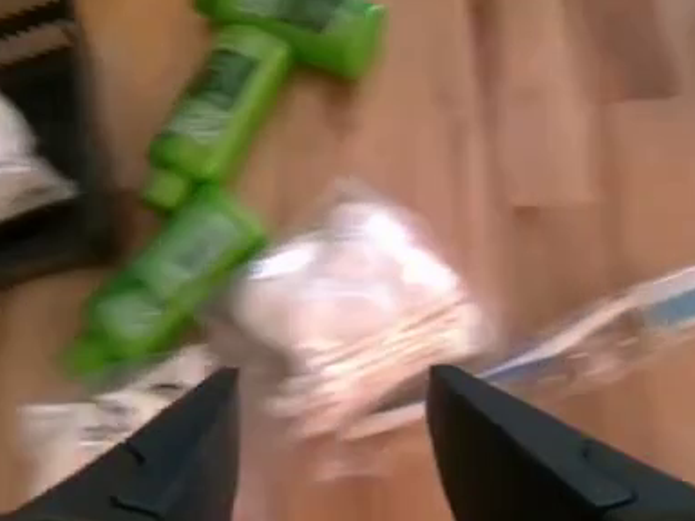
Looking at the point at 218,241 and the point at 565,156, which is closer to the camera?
the point at 218,241

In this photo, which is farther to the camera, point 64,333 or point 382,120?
point 382,120

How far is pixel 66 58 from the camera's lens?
11.65 inches

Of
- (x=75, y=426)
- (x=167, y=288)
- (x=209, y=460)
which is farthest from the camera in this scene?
(x=167, y=288)

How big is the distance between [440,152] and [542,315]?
84mm

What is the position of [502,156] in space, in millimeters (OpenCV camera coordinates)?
(67, -45, 267)

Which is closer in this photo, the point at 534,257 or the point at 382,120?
the point at 534,257

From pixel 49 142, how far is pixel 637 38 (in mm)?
280

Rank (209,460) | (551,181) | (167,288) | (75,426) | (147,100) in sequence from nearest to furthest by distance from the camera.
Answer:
(209,460), (75,426), (167,288), (551,181), (147,100)

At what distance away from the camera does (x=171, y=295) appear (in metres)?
0.228

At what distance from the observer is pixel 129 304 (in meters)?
0.224

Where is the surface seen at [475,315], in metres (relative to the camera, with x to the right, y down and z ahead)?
(0.048, 0.021, 0.229)

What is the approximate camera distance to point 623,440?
22.1 cm

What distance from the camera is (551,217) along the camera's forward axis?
0.834ft

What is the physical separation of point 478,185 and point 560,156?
1.46 inches

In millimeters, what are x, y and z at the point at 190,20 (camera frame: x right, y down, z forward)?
(-83, -127, 309)

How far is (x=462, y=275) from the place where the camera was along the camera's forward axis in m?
0.247

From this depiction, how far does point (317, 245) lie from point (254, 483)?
9.5 centimetres

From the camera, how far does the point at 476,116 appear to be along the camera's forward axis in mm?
275

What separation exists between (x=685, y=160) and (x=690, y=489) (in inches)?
9.08

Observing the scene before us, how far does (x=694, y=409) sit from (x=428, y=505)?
103 mm

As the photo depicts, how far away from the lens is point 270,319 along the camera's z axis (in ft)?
0.685

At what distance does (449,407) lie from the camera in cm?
9.4
